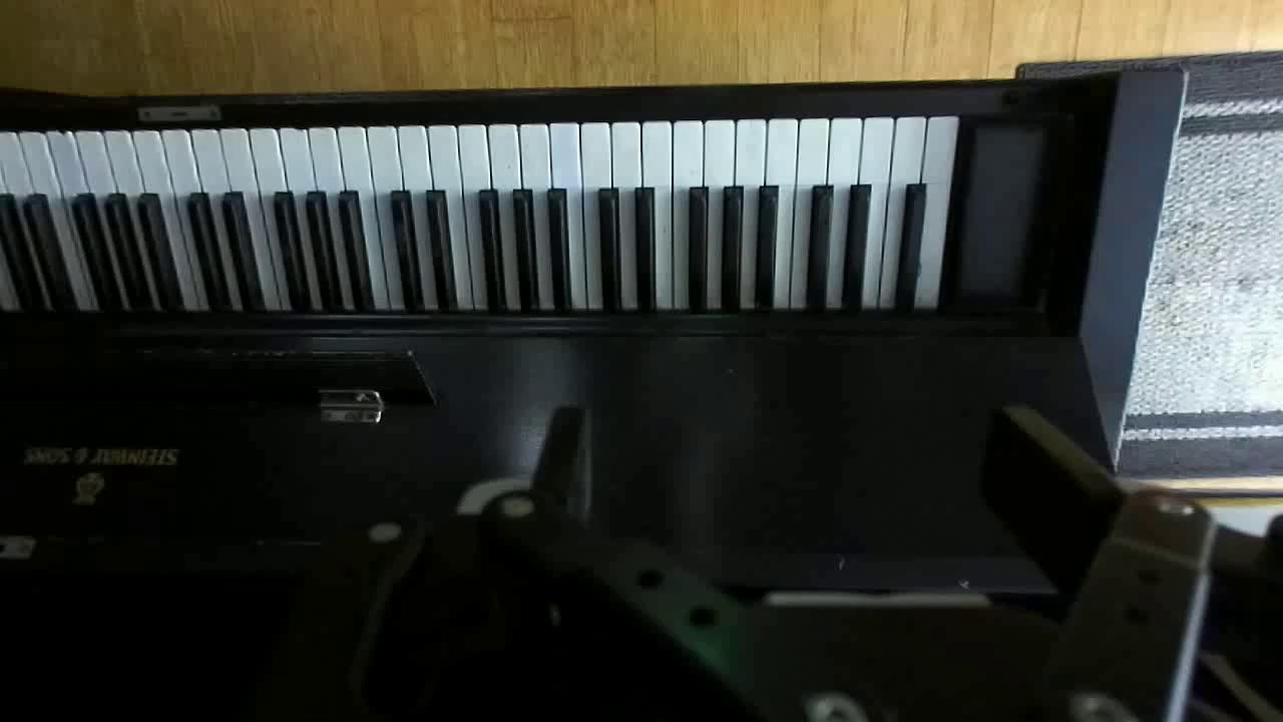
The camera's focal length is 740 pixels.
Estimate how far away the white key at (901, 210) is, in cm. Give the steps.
Real size ≈ 14.3 cm
Endpoints: (891, 307), (911, 117)
Size in the image = √((911 − 891)² + (307 − 117)²) = 191 px
Distance from the camera = focal length × real size / size in the image = 740 × 14.3 / 191 = 55.4 cm
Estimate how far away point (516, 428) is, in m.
0.50
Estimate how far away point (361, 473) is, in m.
0.48
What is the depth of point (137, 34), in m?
1.25
